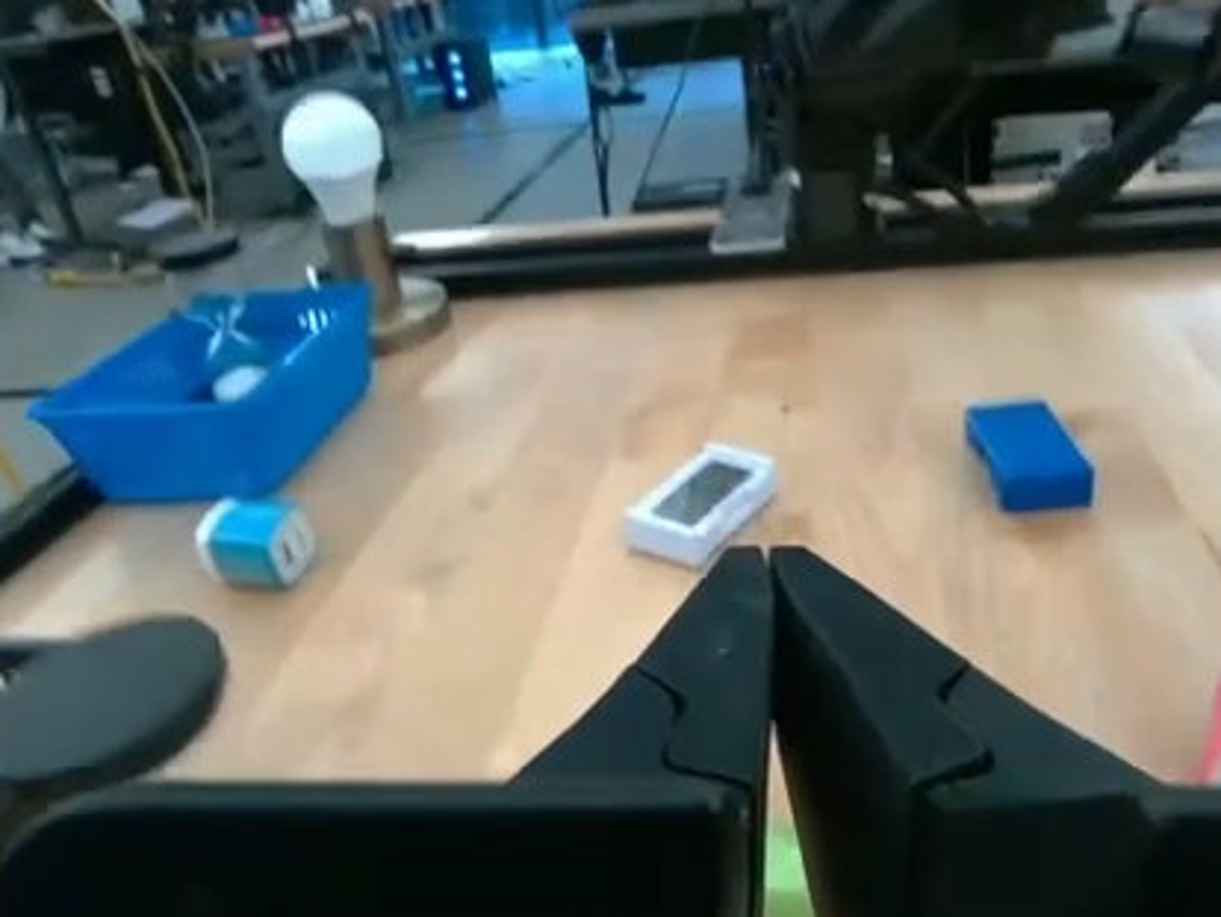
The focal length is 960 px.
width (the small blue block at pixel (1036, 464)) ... 3.7 cm
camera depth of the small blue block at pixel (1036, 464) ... 36.4 cm
